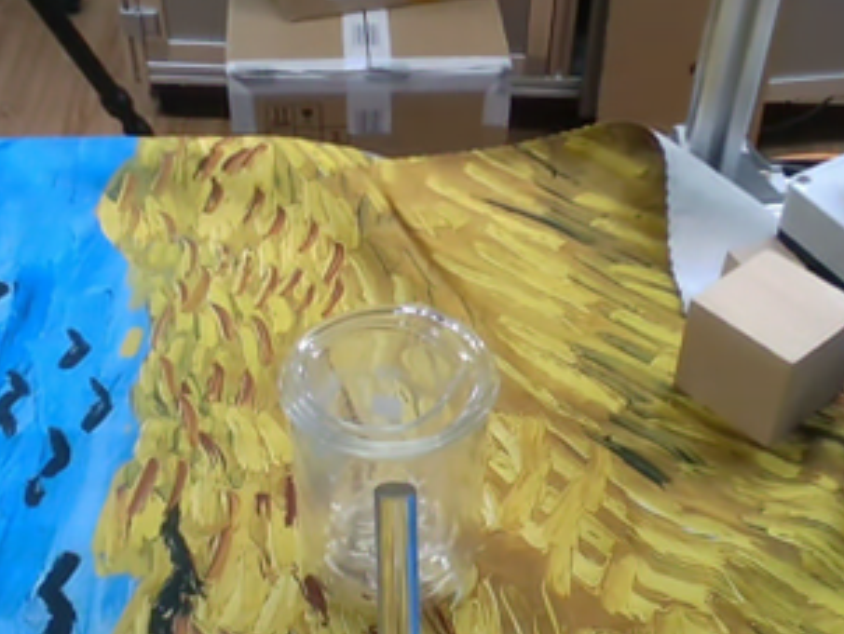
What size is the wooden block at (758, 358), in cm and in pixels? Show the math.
Actual size ≈ 7.9 cm
Opposite edges: (721, 417), (811, 275)
Size in pixels = sqrt((811 - 721)^2 + (417 - 275)^2) = 168 px
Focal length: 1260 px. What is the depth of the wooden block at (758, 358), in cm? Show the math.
Depth = focal length * actual size / size in pixels = 1260 * 7.9 / 168 = 59.2 cm
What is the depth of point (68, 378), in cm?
63.1
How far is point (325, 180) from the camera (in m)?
0.74
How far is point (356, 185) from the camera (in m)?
0.74
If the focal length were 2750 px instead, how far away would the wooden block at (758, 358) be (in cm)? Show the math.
Depth = focal length * actual size / size in pixels = 2750 * 7.9 / 168 = 129.3 cm
